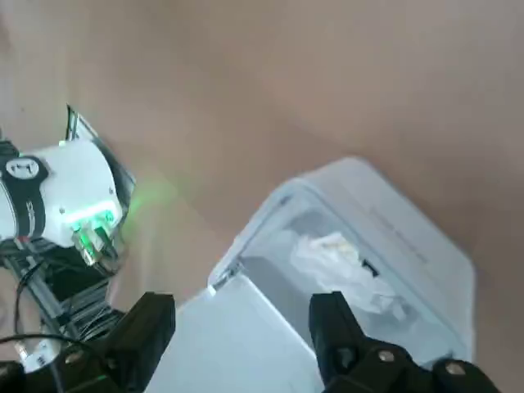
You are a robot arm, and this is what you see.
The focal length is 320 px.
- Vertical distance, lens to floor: 0.279 m.
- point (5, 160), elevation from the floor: 0.133 m.
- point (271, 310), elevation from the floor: 0.092 m.
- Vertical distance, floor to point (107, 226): 0.025 m.
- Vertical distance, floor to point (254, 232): 0.110 m.
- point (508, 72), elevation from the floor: 0.000 m.
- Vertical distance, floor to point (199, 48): 0.000 m.
